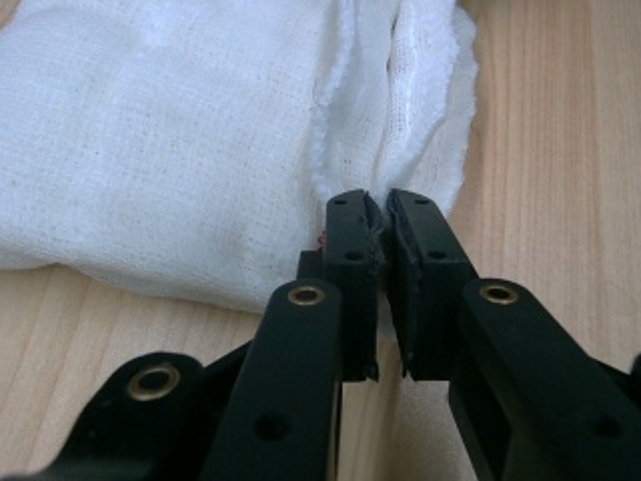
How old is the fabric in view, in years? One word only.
Unknown
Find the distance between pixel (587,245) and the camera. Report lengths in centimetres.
11.6 centimeters
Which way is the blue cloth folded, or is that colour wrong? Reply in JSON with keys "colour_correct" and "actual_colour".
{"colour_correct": false, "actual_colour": "white"}
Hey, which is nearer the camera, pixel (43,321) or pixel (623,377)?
pixel (623,377)
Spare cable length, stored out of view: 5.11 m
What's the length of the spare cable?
The spare cable is 5.11 m long.
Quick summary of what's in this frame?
A black two-fingered gripper is at the edge of a folded white cloth lying on a light wood-grain surface.
